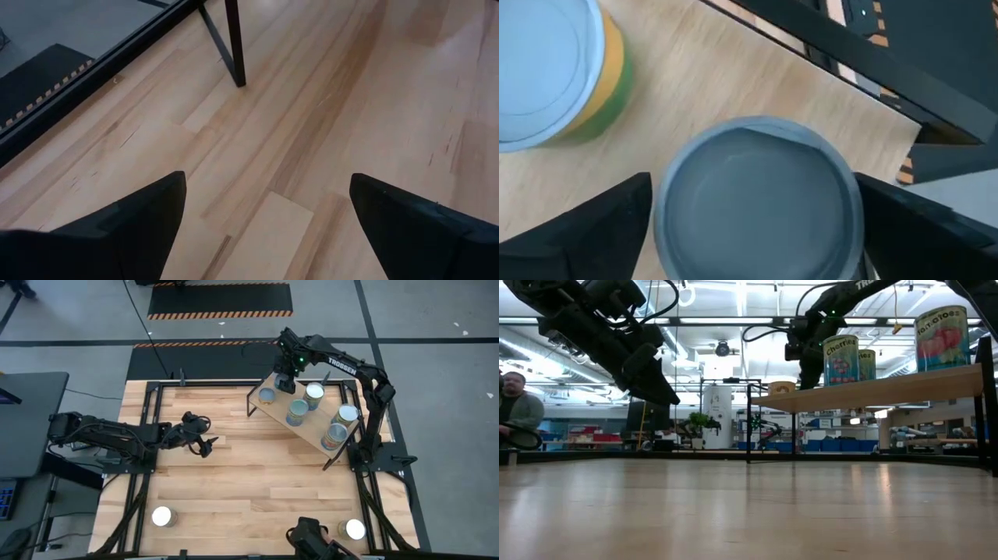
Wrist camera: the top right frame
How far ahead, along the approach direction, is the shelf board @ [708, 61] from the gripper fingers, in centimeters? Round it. 4 cm
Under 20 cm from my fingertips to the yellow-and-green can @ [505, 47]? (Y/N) Y
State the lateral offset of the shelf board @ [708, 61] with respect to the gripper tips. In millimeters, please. Left 18 mm
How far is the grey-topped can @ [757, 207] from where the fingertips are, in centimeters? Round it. 1 cm
